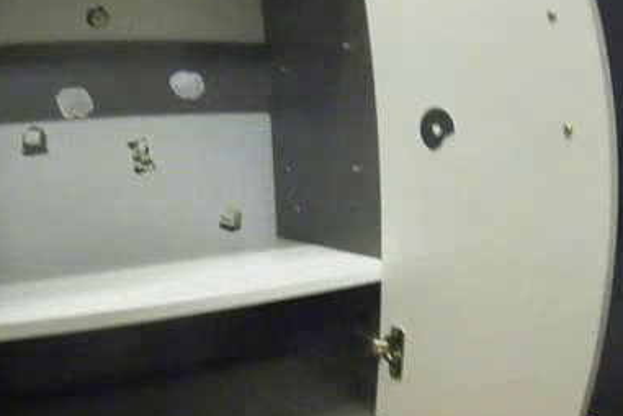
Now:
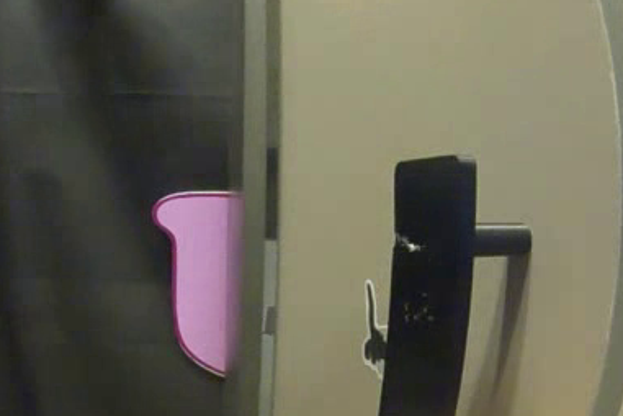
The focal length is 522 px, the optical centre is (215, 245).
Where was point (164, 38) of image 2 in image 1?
out of view
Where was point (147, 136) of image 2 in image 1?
out of view
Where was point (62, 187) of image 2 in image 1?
out of view
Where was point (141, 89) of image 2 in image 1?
out of view
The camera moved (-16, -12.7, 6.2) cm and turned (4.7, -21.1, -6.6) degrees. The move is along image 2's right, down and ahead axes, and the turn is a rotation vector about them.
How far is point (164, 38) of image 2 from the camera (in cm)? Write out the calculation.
Match in image 1: out of view, so can't triangulate
Depth ~ 65.2 cm
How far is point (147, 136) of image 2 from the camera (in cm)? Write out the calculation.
Match in image 1: out of view, so can't triangulate
Depth ~ 67.4 cm
